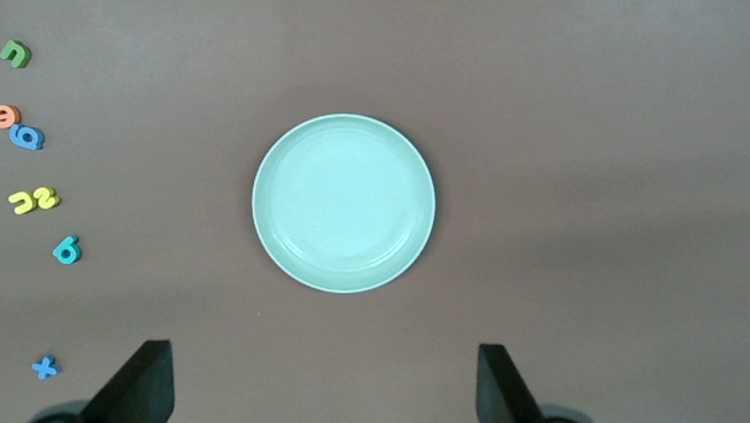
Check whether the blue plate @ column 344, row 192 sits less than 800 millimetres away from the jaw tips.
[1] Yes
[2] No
[1] Yes
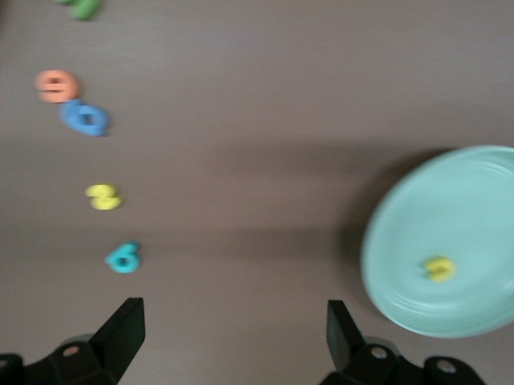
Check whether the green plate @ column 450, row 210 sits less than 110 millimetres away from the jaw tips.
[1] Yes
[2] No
[2] No
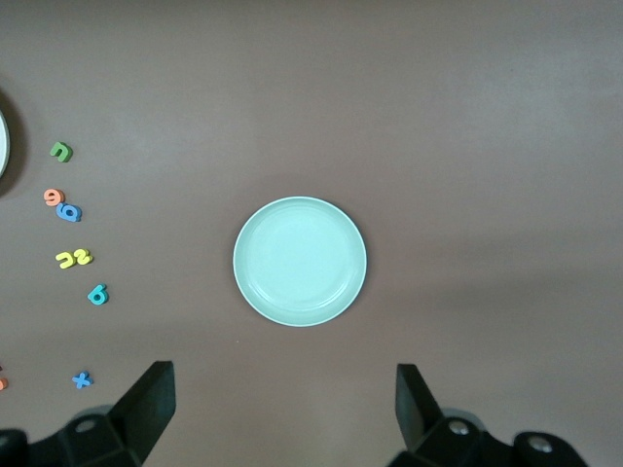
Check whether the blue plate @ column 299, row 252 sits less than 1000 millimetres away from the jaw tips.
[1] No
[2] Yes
[2] Yes
